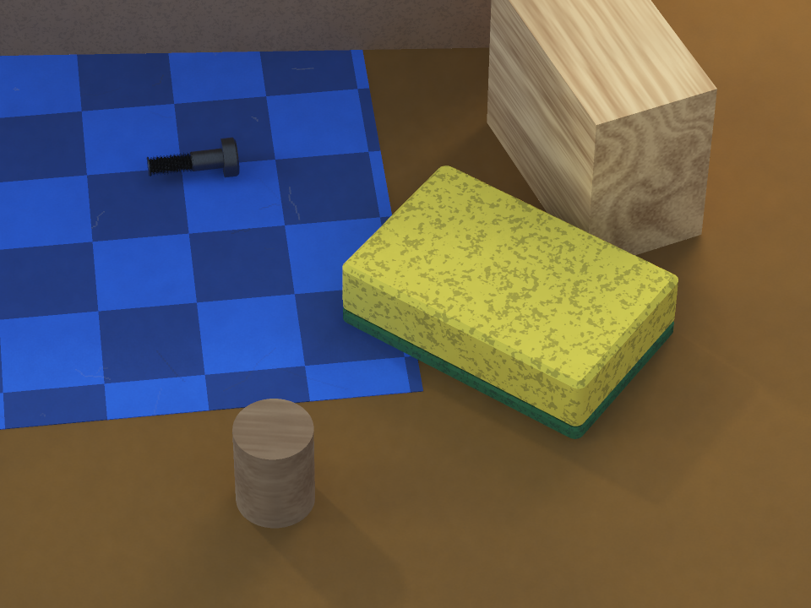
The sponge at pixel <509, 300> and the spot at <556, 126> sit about 3.0 in from each other.
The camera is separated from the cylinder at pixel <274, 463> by 41.7 in.
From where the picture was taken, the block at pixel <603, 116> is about 44.2 in away.
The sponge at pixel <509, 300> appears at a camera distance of 44.1 in.
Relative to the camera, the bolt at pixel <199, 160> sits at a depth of 47.1 in.
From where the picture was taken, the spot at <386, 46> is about 49.5 in away.
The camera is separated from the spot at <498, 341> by 43.6 in.
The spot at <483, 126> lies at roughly 48.3 in from the camera.
